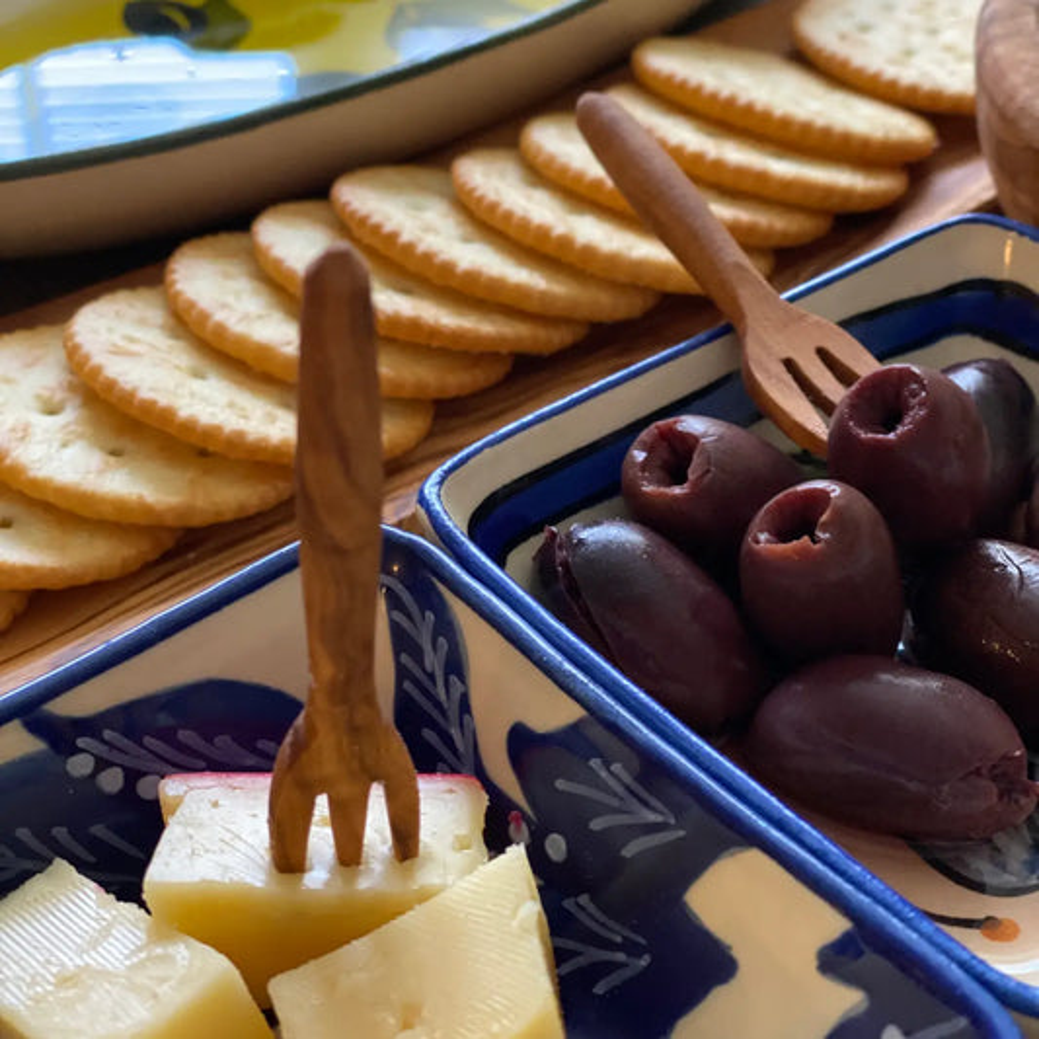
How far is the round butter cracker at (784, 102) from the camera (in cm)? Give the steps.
Endpoints: (637, 48), (933, 153)
Real size ≈ 4.1 cm
Size in the image = √((933 − 637)² + (153 − 48)²) = 314 px
Focal length ≈ 2180 px
Depth = focal length × real size ÷ size in the image = 2180 × 4.1 ÷ 314 = 28.5 cm
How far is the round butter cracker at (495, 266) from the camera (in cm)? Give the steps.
Endpoints: (355, 171), (615, 322)
Real size ≈ 3.5 cm
Size in the image = √((615 − 355)² + (322 − 171)²) = 301 px
Depth = focal length × real size ÷ size in the image = 2180 × 3.5 ÷ 301 = 25.3 cm
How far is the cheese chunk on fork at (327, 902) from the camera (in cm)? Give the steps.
Endpoints: (150, 860), (486, 860)
Real size ≈ 2.6 cm
Size in the image = 486 − 150 = 336 px
Depth = focal length × real size ÷ size in the image = 2180 × 2.6 ÷ 336 = 16.9 cm
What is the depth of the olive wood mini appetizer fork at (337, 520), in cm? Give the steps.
Endpoints: (345, 246), (345, 864)
Real size ≈ 4.2 cm
Size in the image = 864 − 246 = 618 px
Depth = focal length × real size ÷ size in the image = 2180 × 4.2 ÷ 618 = 14.8 cm
